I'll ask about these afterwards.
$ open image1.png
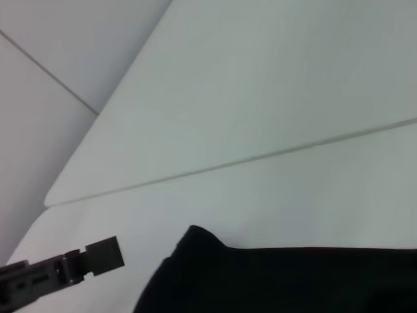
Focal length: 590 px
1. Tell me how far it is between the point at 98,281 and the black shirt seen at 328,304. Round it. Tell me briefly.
Estimated: 29 centimeters.
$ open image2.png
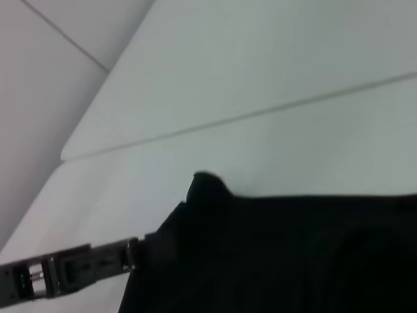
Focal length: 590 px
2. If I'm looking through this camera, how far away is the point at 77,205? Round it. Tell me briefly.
Depth: 69 centimeters.
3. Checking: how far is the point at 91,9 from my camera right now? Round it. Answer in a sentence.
Its depth is about 93 centimeters.
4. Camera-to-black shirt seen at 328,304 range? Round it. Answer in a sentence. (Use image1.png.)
Its depth is about 33 centimeters.
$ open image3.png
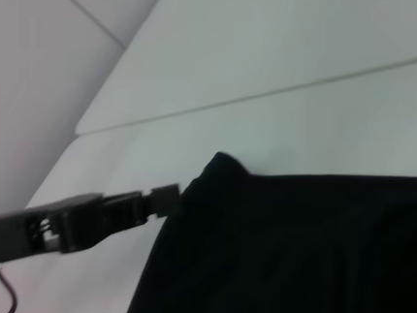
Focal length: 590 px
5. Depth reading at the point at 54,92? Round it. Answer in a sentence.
The camera is 87 centimeters from the point at 54,92.
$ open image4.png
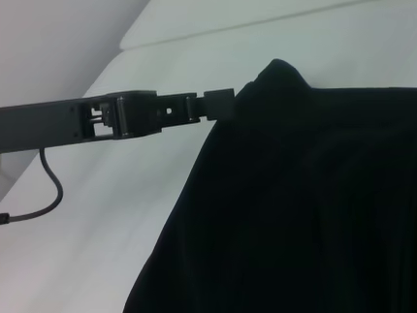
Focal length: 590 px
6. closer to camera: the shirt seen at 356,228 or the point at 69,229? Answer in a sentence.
The shirt seen at 356,228 is closest.
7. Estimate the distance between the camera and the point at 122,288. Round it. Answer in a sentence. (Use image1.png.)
That's 52 centimeters.
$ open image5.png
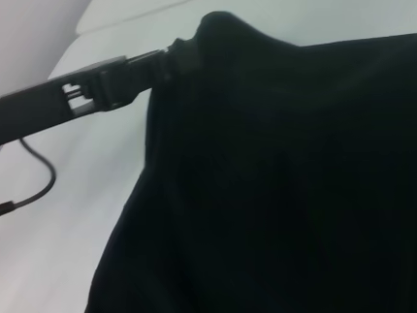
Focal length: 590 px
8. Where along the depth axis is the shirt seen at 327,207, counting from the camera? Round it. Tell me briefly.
29 centimeters from the camera.
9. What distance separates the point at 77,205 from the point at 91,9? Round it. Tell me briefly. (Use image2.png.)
Looks like 38 centimeters.
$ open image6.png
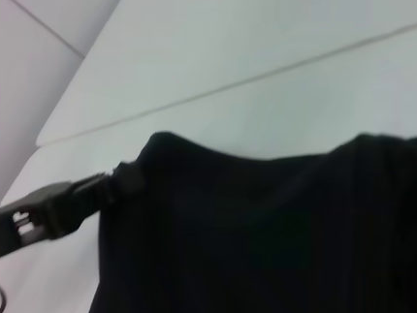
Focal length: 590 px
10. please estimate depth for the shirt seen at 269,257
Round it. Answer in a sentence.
Its depth is about 34 centimeters.
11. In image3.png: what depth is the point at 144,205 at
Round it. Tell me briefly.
Maybe 42 centimeters.
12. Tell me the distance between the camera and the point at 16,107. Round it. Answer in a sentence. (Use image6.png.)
The depth is 88 centimeters.
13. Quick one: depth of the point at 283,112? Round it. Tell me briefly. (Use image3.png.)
Approximately 49 centimeters.
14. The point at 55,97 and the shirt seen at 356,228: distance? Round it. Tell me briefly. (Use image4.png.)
About 61 centimeters apart.
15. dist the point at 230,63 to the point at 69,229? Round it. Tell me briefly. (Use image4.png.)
Roughly 21 centimeters.
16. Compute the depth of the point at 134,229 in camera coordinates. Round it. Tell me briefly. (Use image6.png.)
42 centimeters.
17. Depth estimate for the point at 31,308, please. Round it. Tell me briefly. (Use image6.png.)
Roughly 55 centimeters.
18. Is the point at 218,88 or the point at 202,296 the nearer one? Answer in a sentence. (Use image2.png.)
The nearer one is the point at 202,296.
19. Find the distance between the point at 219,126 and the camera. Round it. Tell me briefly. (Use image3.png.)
Around 55 centimeters.
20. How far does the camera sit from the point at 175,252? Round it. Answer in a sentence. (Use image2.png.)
The depth is 45 centimeters.
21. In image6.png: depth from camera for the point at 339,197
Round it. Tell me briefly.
About 32 centimeters.
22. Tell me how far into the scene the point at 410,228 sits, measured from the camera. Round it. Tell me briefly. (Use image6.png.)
29 centimeters.
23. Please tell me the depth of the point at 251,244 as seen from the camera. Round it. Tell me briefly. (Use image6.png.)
Depth: 35 centimeters.
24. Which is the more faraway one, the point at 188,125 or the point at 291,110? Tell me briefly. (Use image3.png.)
Farther: the point at 188,125
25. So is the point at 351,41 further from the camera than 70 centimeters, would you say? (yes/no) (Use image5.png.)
No
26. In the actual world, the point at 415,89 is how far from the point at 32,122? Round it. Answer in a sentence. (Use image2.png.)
It's about 62 centimeters.
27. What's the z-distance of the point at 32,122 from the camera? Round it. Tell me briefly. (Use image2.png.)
87 centimeters.
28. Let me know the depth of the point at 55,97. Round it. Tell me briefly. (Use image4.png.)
Close to 83 centimeters.
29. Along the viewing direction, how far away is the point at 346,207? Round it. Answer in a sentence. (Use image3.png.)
It's 36 centimeters away.
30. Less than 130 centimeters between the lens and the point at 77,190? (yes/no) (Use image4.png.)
Yes
